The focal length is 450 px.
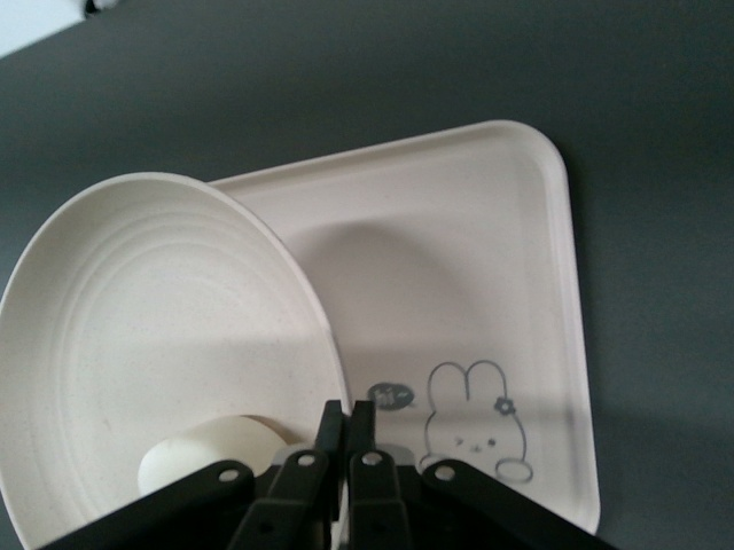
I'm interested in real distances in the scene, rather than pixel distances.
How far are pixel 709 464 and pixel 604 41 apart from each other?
0.666 feet

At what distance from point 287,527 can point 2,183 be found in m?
0.440

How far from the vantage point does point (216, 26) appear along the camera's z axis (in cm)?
30.0

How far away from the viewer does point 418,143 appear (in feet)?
0.805

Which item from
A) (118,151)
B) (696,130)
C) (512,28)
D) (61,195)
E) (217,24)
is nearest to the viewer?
(696,130)

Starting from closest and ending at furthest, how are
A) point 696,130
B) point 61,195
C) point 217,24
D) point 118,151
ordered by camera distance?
point 696,130
point 217,24
point 118,151
point 61,195

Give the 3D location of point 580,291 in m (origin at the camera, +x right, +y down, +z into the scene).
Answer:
(0.103, 0.007, 0.216)

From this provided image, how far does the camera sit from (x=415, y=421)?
0.242m

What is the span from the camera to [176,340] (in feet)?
0.685

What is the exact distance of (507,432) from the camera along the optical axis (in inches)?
8.75

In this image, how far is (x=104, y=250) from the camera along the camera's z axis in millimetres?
206

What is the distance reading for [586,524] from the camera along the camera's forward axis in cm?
20.9

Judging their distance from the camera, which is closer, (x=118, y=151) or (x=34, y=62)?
(x=118, y=151)

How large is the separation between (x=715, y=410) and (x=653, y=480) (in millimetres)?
42

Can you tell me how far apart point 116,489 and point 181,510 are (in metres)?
0.150

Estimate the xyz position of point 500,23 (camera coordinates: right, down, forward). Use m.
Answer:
(0.069, -0.134, 0.233)

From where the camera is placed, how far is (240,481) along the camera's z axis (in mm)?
110

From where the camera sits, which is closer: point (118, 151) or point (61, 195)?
point (118, 151)

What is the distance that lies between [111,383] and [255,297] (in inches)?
3.70

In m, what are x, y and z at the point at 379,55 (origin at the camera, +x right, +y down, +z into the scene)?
(0.005, -0.129, 0.257)

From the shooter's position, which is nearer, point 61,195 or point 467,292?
point 467,292

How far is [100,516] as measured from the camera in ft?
0.697

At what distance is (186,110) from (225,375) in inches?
8.02
